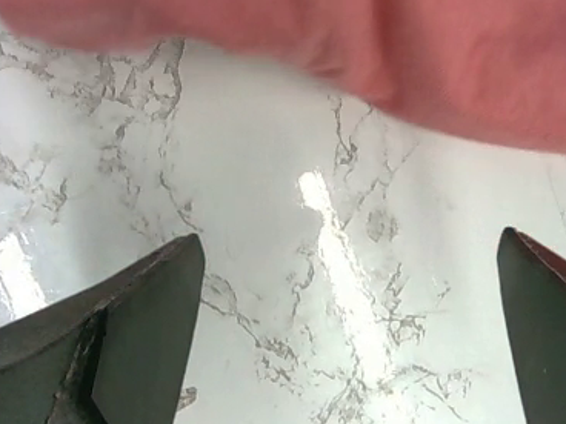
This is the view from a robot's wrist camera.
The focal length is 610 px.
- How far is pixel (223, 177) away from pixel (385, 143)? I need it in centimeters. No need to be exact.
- About 6 centimeters.
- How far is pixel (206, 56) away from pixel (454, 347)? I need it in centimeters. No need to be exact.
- About 15 centimeters.
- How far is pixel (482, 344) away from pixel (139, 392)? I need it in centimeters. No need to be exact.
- About 17 centimeters.
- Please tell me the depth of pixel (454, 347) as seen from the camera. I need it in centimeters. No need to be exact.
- Close to 24 centimeters.
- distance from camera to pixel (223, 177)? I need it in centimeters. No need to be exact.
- 21 centimeters or so.
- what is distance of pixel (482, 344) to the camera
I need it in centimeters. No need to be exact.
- 24 centimeters, roughly.
